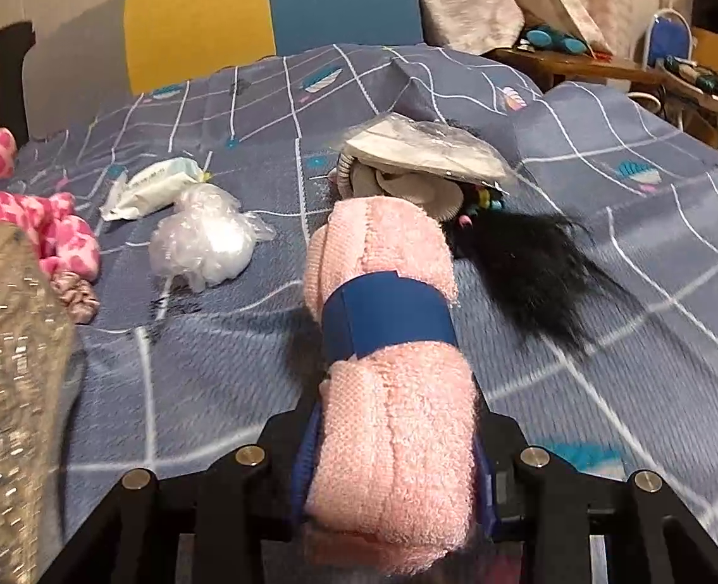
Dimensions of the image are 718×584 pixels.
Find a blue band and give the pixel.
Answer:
(391, 316)

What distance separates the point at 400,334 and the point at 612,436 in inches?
4.48

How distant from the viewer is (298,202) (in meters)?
0.31

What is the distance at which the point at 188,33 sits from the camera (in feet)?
2.34

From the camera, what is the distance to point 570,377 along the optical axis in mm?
161

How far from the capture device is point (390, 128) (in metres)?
0.27

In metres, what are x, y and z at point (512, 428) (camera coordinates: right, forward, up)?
(0.037, 0.086, -0.034)

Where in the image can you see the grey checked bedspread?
(679, 279)

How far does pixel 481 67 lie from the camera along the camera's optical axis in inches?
21.43

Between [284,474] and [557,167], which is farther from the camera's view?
[557,167]

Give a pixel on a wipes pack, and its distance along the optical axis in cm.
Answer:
(154,188), 31.5 cm

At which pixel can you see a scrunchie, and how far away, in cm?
(74, 295), 21.1 cm

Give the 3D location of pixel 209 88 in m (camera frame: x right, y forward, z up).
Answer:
(-0.303, 0.653, 0.394)

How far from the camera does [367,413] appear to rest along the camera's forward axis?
0.09m

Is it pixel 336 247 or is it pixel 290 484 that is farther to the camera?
pixel 336 247

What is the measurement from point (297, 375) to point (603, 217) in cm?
21.8

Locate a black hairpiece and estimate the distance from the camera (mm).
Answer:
(527,267), 194 mm

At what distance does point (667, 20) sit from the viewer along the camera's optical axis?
39.10 inches

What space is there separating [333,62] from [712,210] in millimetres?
577

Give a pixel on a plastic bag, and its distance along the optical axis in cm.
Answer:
[207,242], 23.2 cm

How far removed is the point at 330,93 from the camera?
1.671ft

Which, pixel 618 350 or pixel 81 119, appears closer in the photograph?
pixel 618 350

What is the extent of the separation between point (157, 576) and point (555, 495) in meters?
0.08
